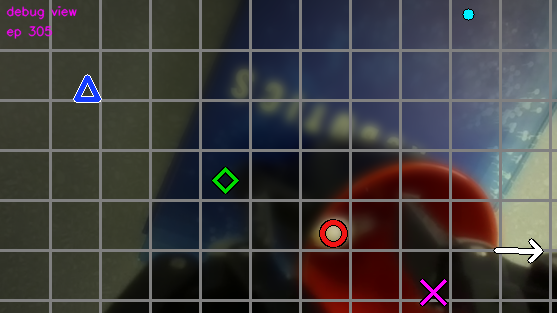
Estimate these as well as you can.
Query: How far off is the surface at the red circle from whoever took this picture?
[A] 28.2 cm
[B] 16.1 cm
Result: [B]
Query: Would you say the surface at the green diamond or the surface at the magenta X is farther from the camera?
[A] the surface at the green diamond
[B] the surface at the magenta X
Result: [A]
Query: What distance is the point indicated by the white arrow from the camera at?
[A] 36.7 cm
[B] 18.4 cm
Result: [A]
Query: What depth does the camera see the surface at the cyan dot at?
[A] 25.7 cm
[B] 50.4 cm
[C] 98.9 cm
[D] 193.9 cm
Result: [A]
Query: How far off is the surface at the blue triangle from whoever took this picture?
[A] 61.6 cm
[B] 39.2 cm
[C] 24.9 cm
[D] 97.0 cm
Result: [C]
